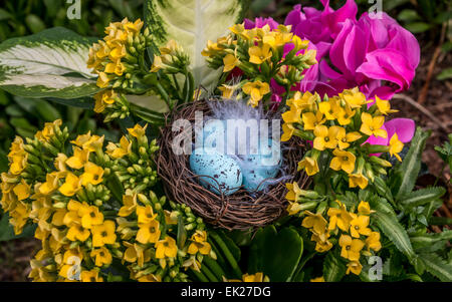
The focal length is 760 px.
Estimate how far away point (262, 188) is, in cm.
49.0
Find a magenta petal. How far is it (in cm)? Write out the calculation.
Position in the image: (388, 67)
Endpoints: (367, 60), (414, 75)
Size in pixels = √((414 - 367)² + (75 - 60)²) = 49 px
Real size ≈ 3.2 cm
Depth = focal length · real size / size in pixels = 760 · 3.2 / 49 = 49.6 cm
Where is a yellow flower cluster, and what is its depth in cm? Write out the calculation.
Position in the image: (340, 132)
Endpoints: (287, 110), (399, 158)
Size in pixels = √((399 - 287)² + (158 - 110)²) = 122 px
Real size ≈ 7.2 cm
Depth = focal length · real size / size in pixels = 760 · 7.2 / 122 = 44.9 cm
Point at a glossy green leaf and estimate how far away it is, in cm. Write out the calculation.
Position in the image: (275, 253)
Endpoints: (254, 272), (294, 230)
Size in pixels = √((294 - 254)² + (272 - 230)²) = 58 px
Real size ≈ 3.9 cm
Depth = focal length · real size / size in pixels = 760 · 3.9 / 58 = 51.1 cm
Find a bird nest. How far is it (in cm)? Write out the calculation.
Position in the image: (222, 204)
Endpoints: (158, 156), (286, 206)
Size in pixels = √((286 - 158)² + (206 - 156)²) = 137 px
Real size ≈ 8.7 cm
Depth = focal length · real size / size in pixels = 760 · 8.7 / 137 = 48.3 cm
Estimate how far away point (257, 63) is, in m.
0.47
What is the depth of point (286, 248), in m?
0.49
